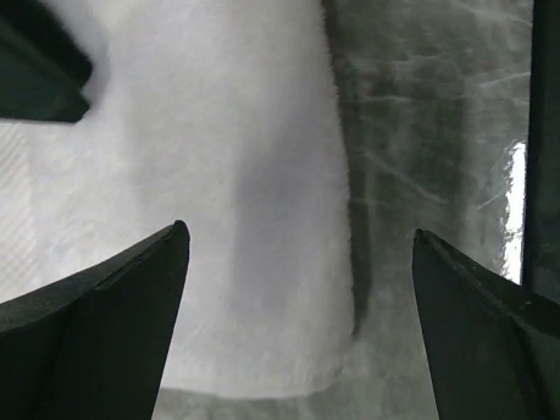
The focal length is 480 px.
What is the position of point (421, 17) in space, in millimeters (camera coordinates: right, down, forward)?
(54, -73, 175)

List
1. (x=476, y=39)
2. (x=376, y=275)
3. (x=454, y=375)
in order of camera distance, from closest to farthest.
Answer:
(x=454, y=375), (x=476, y=39), (x=376, y=275)

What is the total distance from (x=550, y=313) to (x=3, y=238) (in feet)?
0.762

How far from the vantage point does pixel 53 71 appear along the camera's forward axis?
172mm

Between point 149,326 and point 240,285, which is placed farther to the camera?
point 240,285

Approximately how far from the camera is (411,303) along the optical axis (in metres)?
0.201

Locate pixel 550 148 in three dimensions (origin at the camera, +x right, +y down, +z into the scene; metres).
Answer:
(0.102, -0.023, 0.170)

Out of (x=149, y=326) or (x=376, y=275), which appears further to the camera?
(x=376, y=275)

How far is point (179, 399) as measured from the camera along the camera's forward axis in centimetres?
24.8

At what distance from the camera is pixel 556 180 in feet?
0.563

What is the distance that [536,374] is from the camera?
64mm

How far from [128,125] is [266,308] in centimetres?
9.1

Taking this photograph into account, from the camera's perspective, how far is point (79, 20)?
0.632 ft

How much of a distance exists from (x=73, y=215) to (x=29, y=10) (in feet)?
0.275

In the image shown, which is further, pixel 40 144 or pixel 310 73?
pixel 40 144

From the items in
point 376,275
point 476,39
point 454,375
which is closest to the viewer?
point 454,375

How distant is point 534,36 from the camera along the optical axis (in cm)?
16.4

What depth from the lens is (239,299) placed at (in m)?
0.191

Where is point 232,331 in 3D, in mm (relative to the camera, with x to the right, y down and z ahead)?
(-18, 47, 192)

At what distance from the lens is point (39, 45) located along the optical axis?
0.636 ft

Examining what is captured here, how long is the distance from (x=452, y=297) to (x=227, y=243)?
4.08 inches

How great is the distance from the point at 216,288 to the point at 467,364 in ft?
0.385
